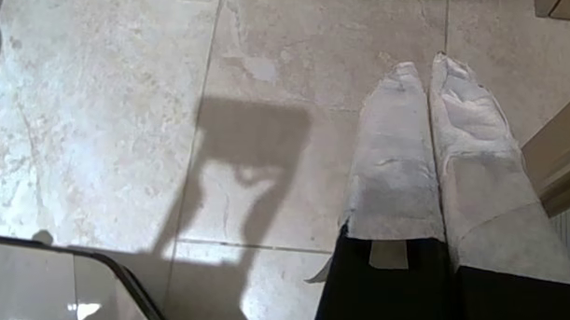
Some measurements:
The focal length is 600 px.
* **pixel <60, 263> vs pixel <104, 43> nearer:** Pixel <60, 263>
* **pixel <285, 170> camera depth:** 800 mm
* **lens-to-pixel <6, 152> distance:** 834 mm
